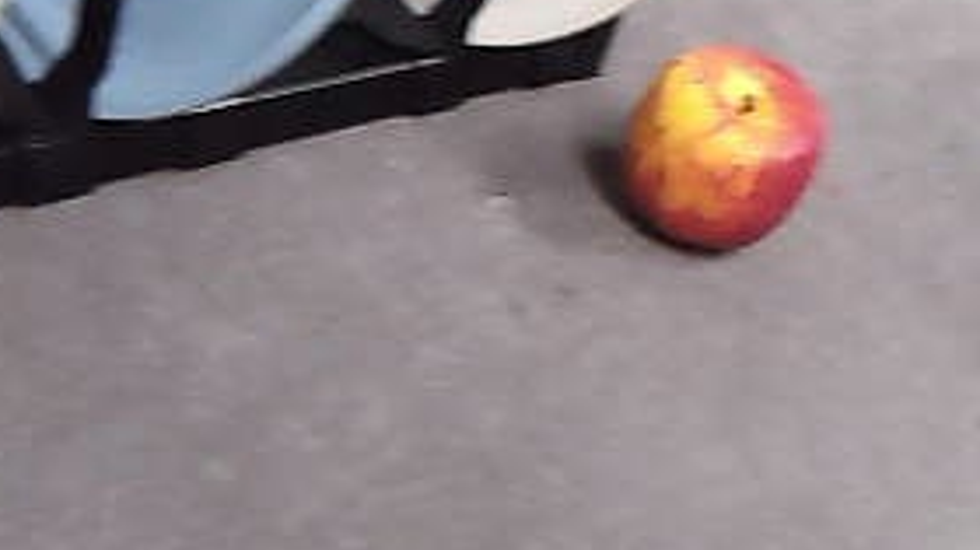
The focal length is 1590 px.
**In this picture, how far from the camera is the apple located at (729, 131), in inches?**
Roughly 22.1 inches.

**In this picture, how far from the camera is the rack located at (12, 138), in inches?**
Roughly 18.8 inches.

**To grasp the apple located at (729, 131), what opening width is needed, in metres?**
Roughly 0.067 metres.

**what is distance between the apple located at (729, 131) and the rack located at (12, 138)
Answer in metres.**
Roughly 0.234 metres.

